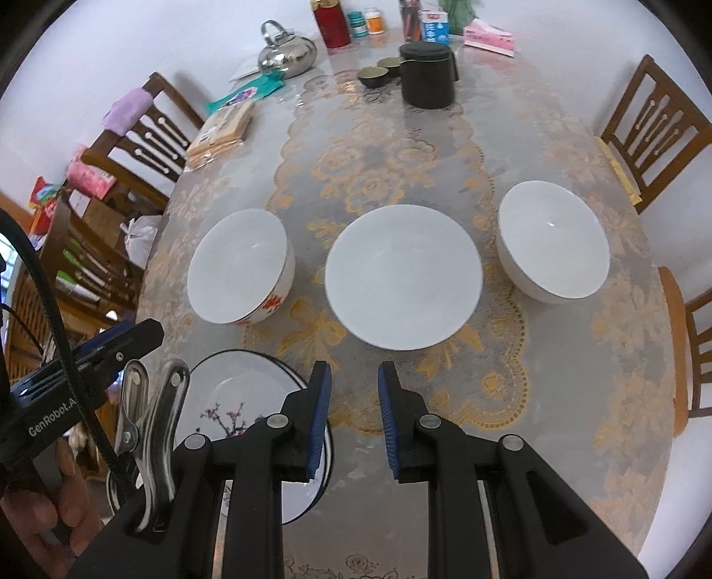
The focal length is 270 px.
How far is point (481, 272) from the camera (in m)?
0.198
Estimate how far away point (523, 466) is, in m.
0.055
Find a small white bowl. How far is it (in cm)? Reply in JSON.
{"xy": [240, 272], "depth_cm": 30.2}
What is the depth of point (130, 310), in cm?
66.9
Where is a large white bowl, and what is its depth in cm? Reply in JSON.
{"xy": [404, 270], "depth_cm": 24.9}
